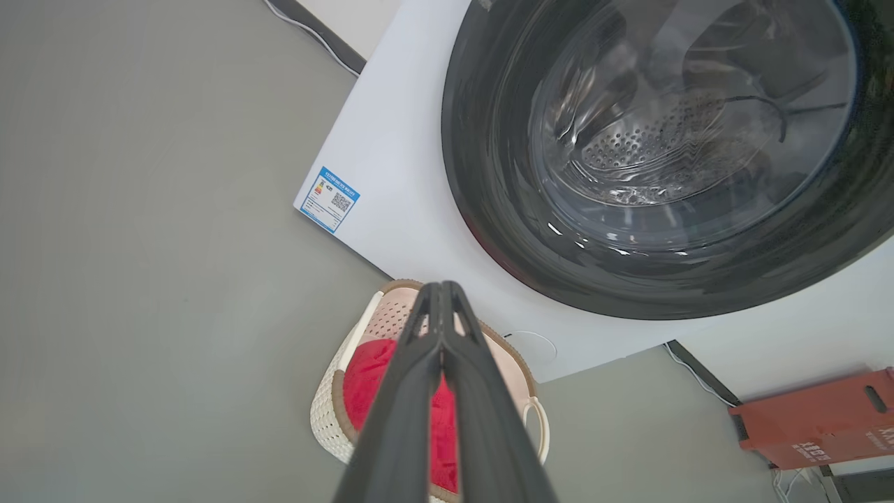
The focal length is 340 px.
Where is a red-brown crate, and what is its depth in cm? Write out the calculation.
Location: (818, 427)
Opposite edges: (810, 386), (822, 465)
Size in pixels = sqrt((822 - 810)^2 + (465 - 386)^2) = 80 px
True size: about 33.7 cm
Distance = focal length * true size / size in pixels = 340 * 33.7 / 80 = 143.2 cm
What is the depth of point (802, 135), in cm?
34.7
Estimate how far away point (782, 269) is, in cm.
40.3
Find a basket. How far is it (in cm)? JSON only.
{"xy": [325, 409], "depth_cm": 36.2}
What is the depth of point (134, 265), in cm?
44.3
